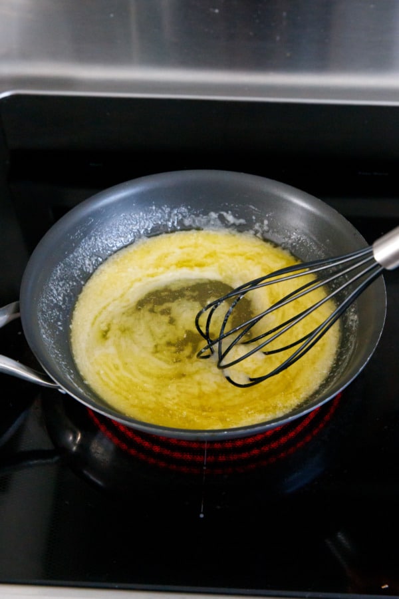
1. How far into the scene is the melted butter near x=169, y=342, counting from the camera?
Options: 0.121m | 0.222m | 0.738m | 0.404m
0.738m
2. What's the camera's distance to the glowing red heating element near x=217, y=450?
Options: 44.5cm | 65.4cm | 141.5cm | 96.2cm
65.4cm
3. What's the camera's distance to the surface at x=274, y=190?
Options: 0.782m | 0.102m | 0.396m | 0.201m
0.782m
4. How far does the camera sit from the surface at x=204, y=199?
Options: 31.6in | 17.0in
31.6in
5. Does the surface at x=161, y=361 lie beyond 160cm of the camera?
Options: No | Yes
No
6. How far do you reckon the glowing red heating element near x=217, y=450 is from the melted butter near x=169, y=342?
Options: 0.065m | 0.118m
0.118m
